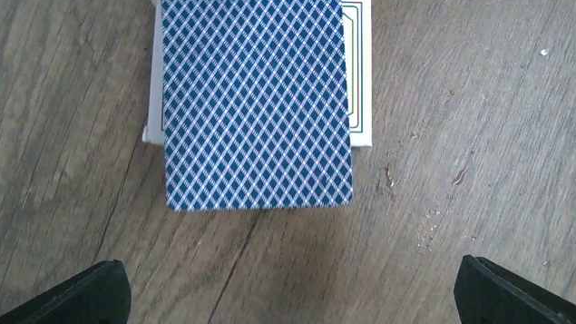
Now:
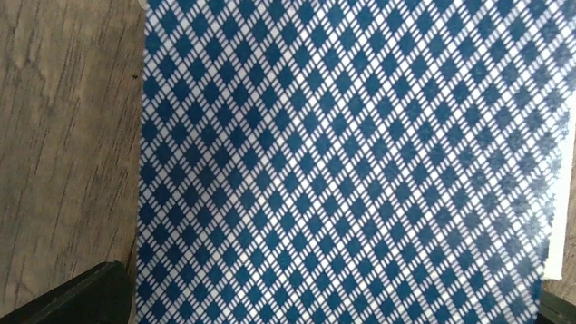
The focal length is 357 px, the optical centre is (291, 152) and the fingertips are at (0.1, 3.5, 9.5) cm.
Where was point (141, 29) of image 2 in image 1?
[151, 24]
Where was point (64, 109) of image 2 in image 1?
[103, 67]
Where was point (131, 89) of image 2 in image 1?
[142, 56]
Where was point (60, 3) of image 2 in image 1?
[108, 11]
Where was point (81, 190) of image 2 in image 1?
[107, 113]
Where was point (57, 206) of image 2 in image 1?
[92, 123]
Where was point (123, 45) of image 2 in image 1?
[140, 33]
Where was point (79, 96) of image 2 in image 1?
[112, 60]
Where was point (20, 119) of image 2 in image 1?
[77, 73]
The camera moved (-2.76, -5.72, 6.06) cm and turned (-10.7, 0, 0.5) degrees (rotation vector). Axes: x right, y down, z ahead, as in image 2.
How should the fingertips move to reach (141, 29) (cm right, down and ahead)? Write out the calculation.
Match in image 1: (151, 24)
Lens distortion: small
Without the rotation = (151, 24) rotated by (10.7, 0, -0.5) degrees = (137, -56)
Shift in y = -56 - 29 = -85 px
Pixels from centre = -56 - 152 = -208 px
Depth = (focal length * move down - pixels from centre * move ahead) / shift = (357 * (-5.72) - (-208) * 6.06) / (-85) = (-2042.04 - (-1260.48)) / (-85) = -781.56 / (-85) = 9.2 cm
Right of the camera = (x - centre x) * depth / focal length = (141 - 291) * 9.2 / 357 = -3.9 cm
Down from the camera = (y - centre y) * depth / focal length = (29 - 152) * 9.2 / 357 = -3.2 cm
From the fingertips = (right, down, depth) - fingertips = (-3.9, -3.2, 9.2) - (0.1, 3.5, 9.5) = (-4.0, -6.7, -0.3) cm
Is that point where the fingertips would close? no
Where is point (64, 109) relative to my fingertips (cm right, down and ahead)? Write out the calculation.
Match in image 1: (103, 67)
Lens distortion: small
Without the rotation = (103, 67) rotated by (10.7, 0, -0.5) degrees = (90, -6)
Shift in y = -6 - 109 = -115 px
Pixels from centre = -6 - 152 = -158 px
Depth = (focal length * move down - pixels from centre * move ahead) / shift = (357 * (-5.72) - (-158) * 6.06) / (-115) = (-2042.04 - (-957.48)) / (-115) = -1084.56 / (-115) = 9.4 cm
Right of the camera = (x - centre x) * depth / focal length = (64 - 291) * 9.4 / 357 = -6.0 cm
Down from the camera = (y - centre y) * depth / focal length = (109 - 152) * 9.4 / 357 = -1.1 cm
From the fingertips = (right, down, depth) - fingertips = (-6.0, -1.1, 9.4) - (0.1, 3.5, 9.5) = (-6.1, -4.6, -0.1) cm
Is that point where the fingertips would close? no
